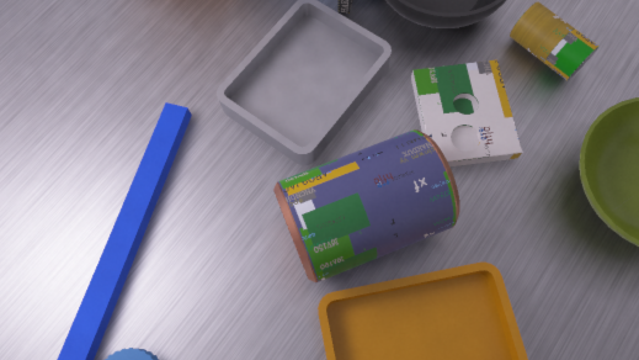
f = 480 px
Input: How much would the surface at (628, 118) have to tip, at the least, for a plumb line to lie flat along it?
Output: 37 degrees
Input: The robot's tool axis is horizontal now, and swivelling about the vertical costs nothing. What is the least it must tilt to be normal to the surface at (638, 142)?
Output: 62 degrees
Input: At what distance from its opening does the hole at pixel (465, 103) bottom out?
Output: 0.8 cm
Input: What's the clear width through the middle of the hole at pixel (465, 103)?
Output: 2.0 cm
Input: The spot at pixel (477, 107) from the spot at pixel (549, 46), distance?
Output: 7.4 cm
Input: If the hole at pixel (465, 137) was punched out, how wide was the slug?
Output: 2.3 cm
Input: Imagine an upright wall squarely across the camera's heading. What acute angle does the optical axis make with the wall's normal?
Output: 69 degrees
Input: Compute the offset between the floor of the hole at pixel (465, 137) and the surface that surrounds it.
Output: 0.5 cm
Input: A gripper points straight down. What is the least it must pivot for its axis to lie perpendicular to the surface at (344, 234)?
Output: 35 degrees
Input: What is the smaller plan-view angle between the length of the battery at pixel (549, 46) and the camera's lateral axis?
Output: 47 degrees
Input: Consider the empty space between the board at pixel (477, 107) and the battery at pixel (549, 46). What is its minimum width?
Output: 2.6 cm
